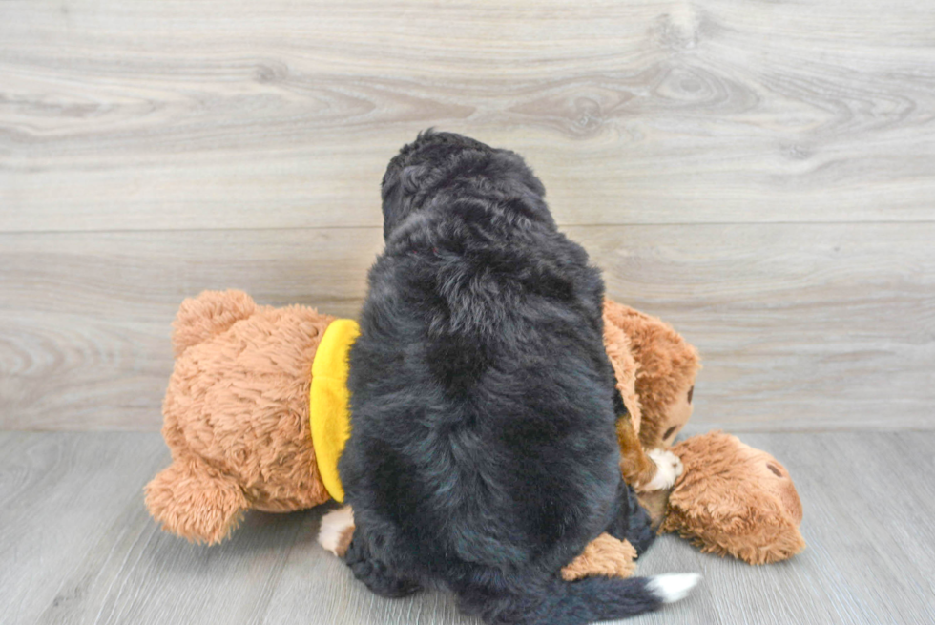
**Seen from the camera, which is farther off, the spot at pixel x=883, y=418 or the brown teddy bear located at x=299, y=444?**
the spot at pixel x=883, y=418

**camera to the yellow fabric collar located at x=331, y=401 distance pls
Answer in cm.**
64 cm

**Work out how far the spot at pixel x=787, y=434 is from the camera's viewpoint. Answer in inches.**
32 in

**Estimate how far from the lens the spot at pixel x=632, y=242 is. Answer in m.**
0.76 m

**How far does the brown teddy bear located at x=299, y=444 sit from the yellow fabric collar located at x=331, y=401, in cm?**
4 cm

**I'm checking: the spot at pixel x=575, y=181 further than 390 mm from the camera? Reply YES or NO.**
YES

